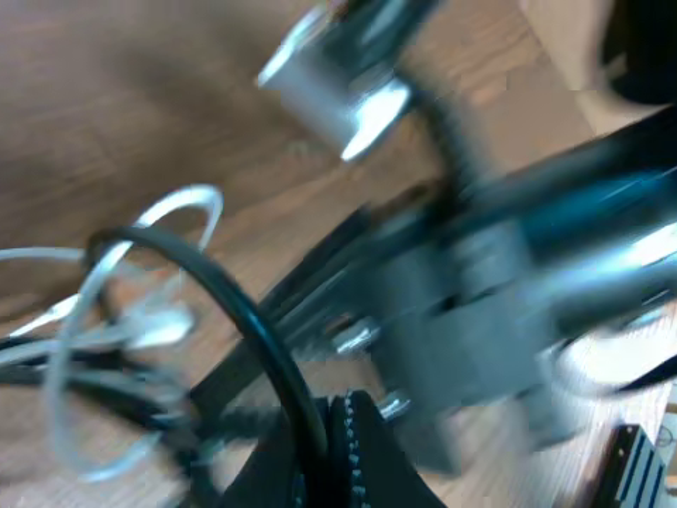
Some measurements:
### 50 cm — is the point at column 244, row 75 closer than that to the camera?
Yes

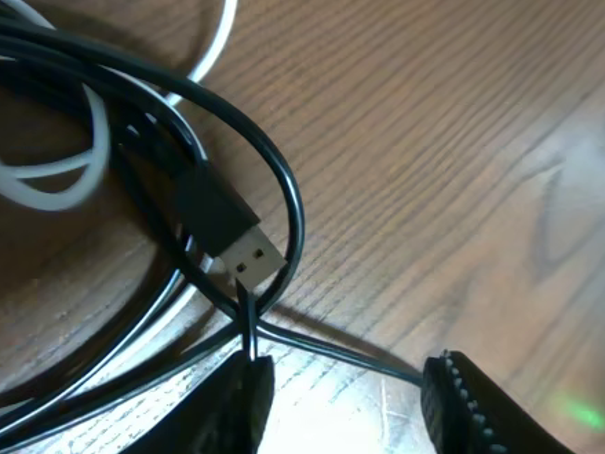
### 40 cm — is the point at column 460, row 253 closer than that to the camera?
Yes

